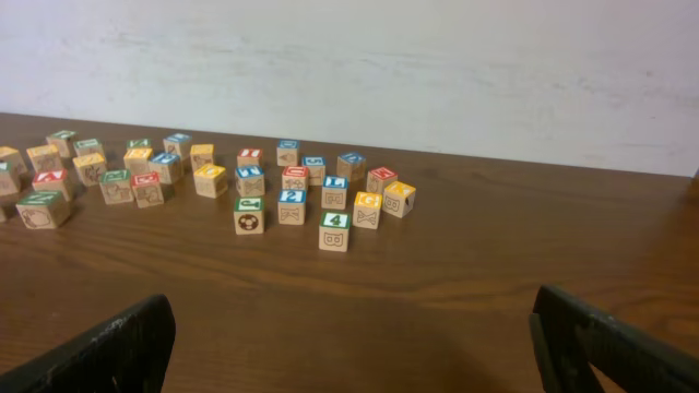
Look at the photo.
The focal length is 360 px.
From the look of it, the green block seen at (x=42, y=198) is 37.0 cm from the camera.
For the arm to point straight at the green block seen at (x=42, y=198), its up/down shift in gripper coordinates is 8.6 cm down.
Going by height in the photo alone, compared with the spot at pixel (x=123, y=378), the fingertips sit higher.
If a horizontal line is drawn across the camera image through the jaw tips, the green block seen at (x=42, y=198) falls above it.
